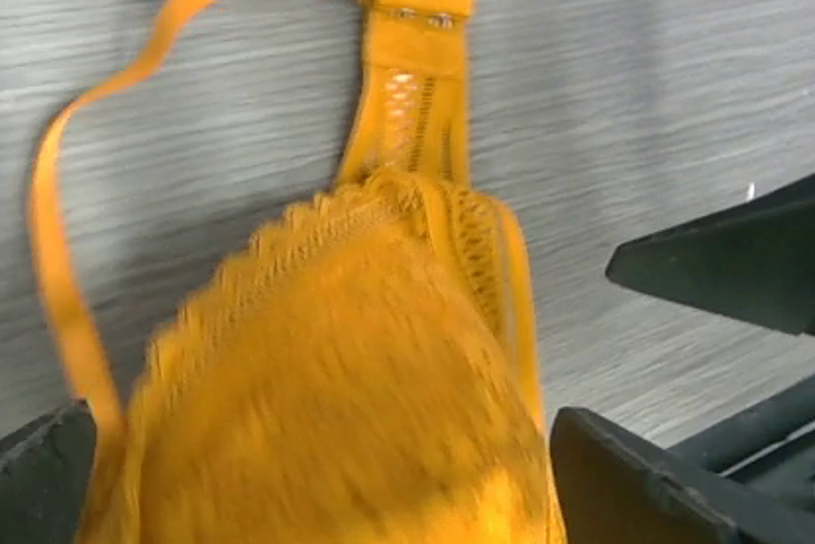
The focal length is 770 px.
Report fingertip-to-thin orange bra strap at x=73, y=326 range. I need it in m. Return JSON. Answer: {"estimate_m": 0.082}
